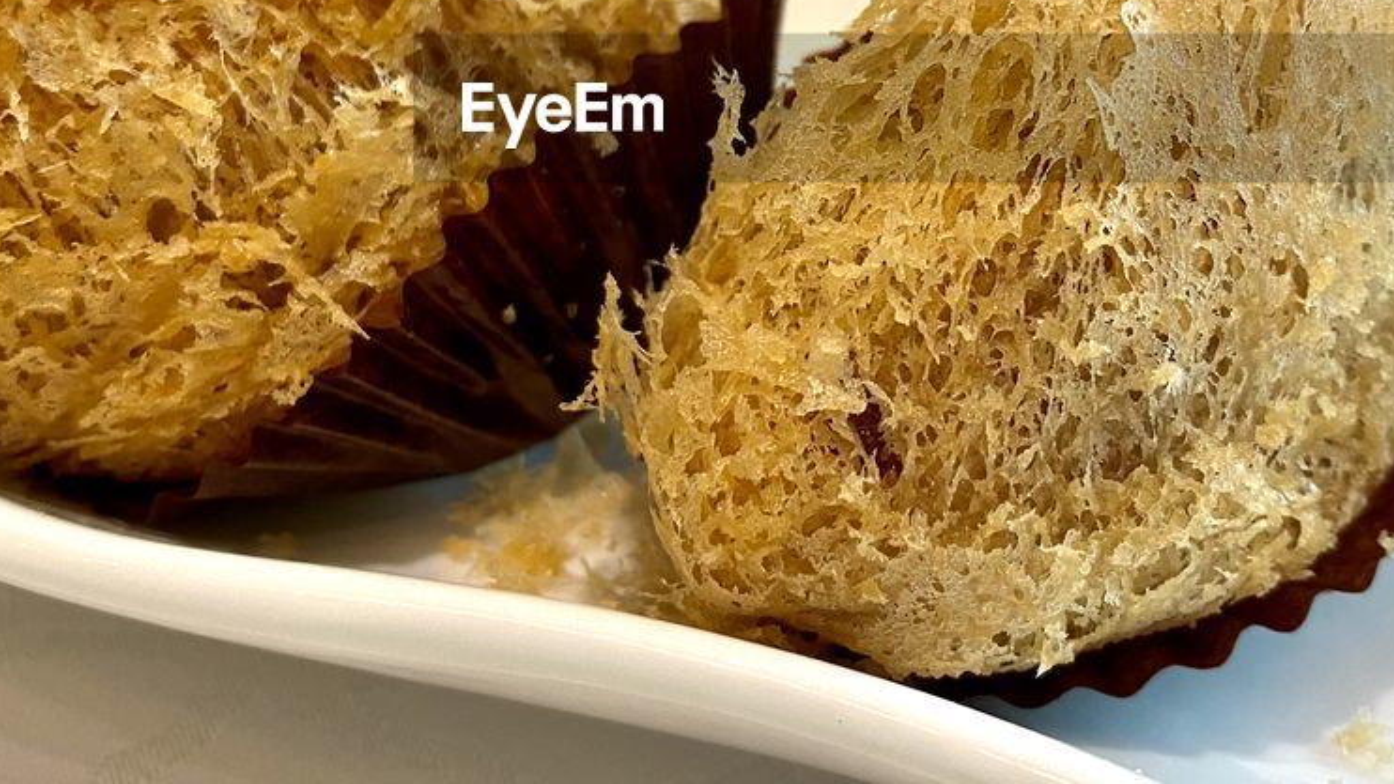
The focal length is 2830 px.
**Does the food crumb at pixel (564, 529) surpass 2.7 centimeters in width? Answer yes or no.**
No.

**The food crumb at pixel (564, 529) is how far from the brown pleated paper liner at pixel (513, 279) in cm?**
1.7 centimeters.

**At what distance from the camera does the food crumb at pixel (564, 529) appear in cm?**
17.4 centimeters.

